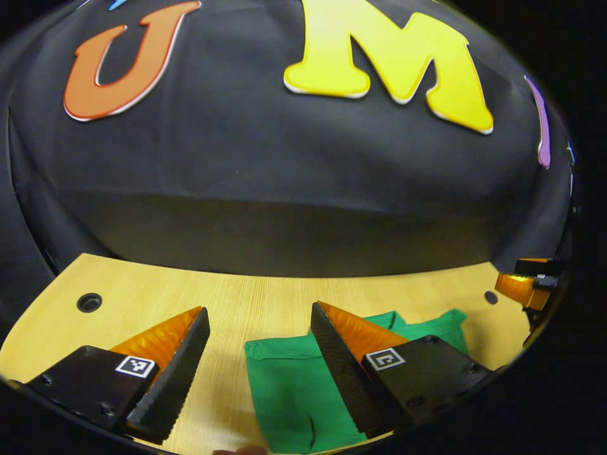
Comparing the surface at <434, 257> and the surface at <158, 153>, the more distant object is the surface at <434, 257>.
Seen from the camera, the surface at <133, 175> lies at a depth of 17.4 cm.
Straight-line distance, the surface at <296, 181> to the surface at <238, 360>: 24.8 cm.
The actual distance between the surface at <250, 217> and the surface at <139, 167> is close to 15.6 cm.
